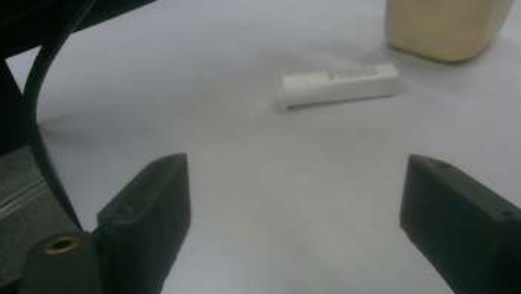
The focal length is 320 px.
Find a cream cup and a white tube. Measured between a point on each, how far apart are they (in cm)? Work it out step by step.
Cream cup: pixel (446, 12), depth ≈ 24.0 cm
White tube: pixel (341, 85), depth ≈ 24.5 cm
Offset across the image ≈ 9.6 cm
Depth offset = 24.5 - 24.0 = 0.5 cm
Straight-line distance = sqrt(offset across the image^2 + depth offset^2) = sqrt(9.6^2 + 0.5^2) = 9.6 cm
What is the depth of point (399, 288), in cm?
15.4
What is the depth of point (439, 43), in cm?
25.9
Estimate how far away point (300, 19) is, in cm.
37.6
